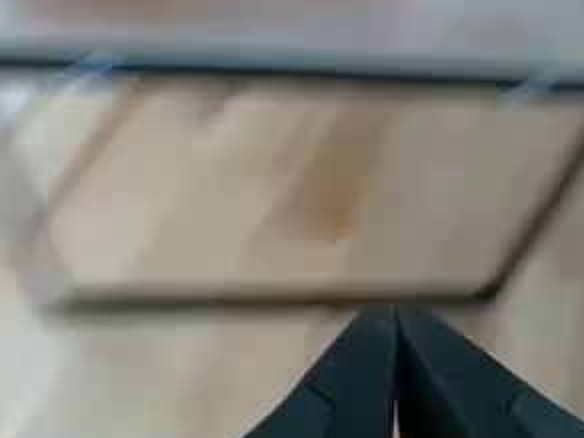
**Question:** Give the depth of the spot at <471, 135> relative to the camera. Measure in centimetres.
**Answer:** 38.3 centimetres

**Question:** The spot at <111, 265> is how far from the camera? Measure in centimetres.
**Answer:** 30.9 centimetres

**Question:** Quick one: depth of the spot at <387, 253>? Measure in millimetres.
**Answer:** 326 millimetres

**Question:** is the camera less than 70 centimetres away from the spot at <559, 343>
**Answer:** yes

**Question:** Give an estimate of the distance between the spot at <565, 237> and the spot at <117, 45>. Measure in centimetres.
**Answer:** 26.1 centimetres

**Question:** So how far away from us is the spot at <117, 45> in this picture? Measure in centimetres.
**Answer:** 17.9 centimetres

